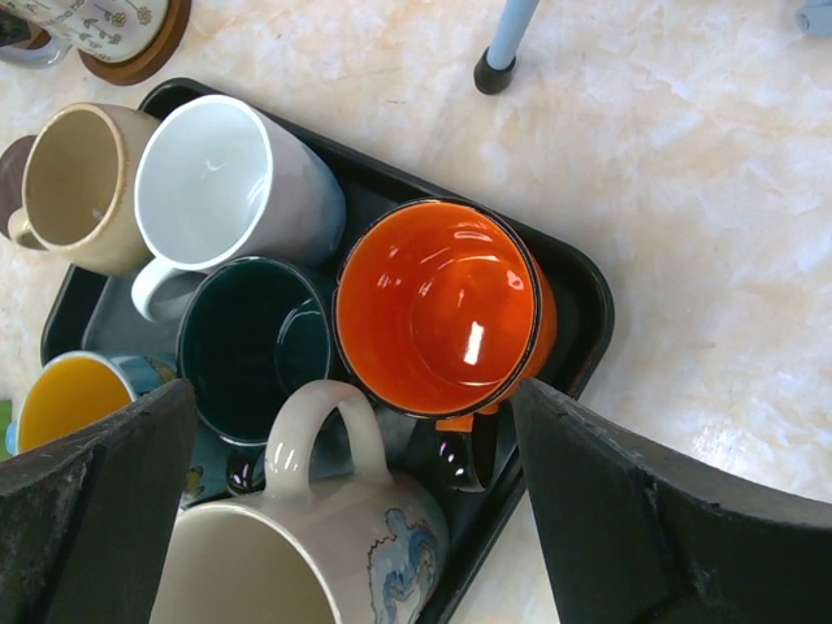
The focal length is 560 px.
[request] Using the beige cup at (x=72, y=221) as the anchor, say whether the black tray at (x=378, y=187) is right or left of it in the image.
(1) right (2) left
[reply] (1) right
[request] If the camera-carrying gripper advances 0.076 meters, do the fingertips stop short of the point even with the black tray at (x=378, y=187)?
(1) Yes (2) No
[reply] (1) Yes
